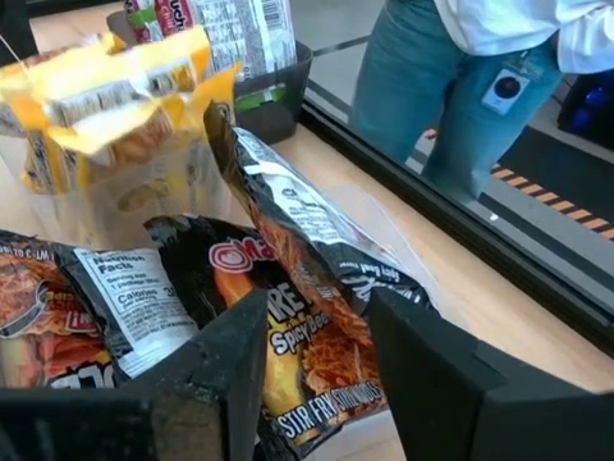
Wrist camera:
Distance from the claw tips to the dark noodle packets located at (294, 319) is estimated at 9.0 centimetres.
